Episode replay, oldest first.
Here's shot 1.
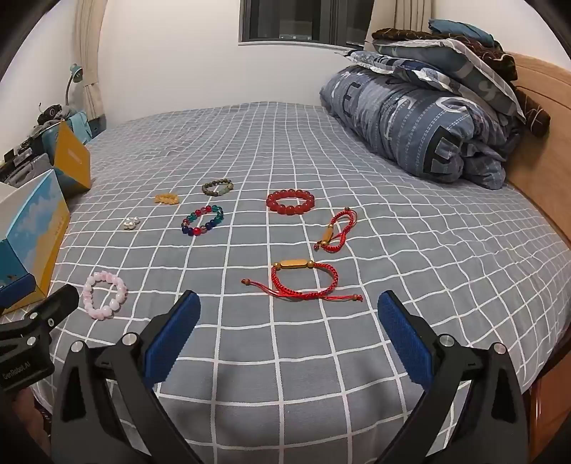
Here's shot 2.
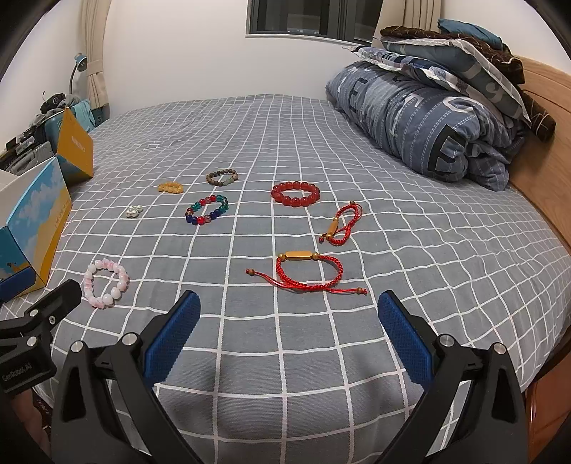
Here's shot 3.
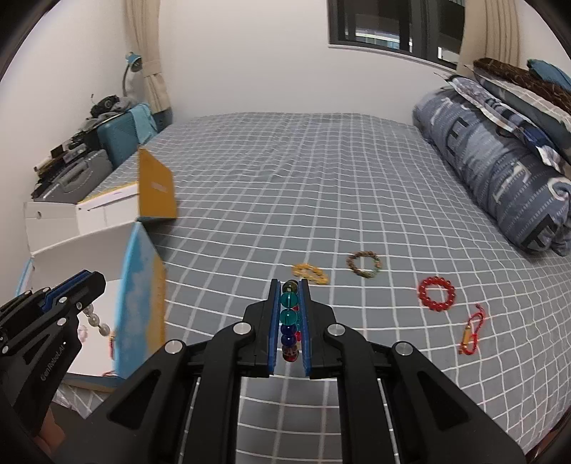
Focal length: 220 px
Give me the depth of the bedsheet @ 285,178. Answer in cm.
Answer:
62.2
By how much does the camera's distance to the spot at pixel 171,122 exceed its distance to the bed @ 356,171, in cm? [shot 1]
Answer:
41.5
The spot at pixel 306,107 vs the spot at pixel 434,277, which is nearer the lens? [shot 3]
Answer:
spot at pixel 434,277
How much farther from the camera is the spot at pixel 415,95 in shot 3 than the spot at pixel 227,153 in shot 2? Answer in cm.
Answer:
31.3
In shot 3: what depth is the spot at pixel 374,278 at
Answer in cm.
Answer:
34.1
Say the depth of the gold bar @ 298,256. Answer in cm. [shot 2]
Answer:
23.9
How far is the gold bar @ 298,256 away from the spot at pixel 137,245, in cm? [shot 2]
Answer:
20.7
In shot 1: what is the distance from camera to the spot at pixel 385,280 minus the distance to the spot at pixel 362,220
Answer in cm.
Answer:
-8.4
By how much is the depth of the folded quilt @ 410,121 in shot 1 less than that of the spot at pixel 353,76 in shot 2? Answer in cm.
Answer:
30.6
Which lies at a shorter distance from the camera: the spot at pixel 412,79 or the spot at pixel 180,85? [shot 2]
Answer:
spot at pixel 412,79
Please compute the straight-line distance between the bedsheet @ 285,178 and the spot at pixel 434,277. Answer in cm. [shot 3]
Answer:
46.7
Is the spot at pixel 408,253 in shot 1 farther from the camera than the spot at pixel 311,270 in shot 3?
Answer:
No
